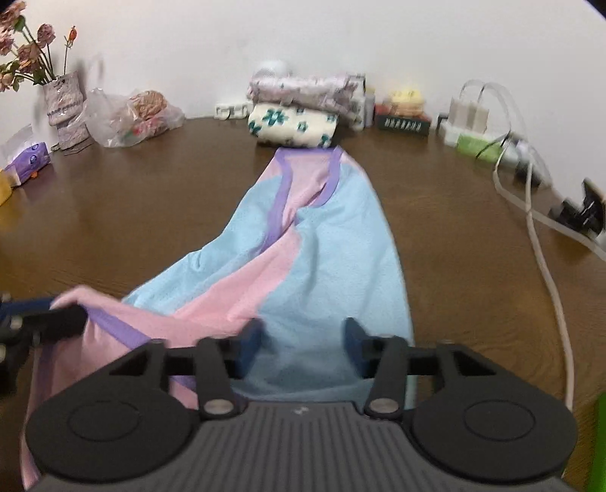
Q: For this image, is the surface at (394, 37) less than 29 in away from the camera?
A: yes
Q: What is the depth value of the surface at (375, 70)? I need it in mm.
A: 491 mm
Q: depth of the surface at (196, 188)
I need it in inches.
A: 12.8 in
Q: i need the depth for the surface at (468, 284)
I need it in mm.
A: 206 mm
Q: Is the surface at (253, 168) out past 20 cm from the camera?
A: yes
